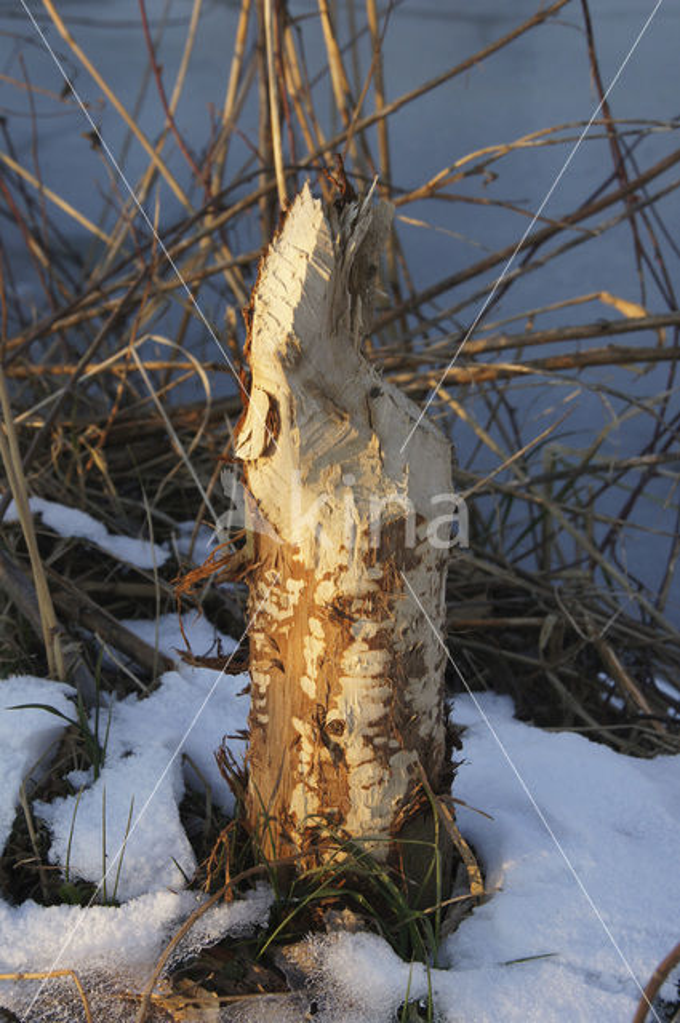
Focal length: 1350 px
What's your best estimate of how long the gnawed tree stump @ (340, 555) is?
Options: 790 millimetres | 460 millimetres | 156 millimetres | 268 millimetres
460 millimetres
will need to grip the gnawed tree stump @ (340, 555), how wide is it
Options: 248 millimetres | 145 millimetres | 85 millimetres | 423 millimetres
145 millimetres
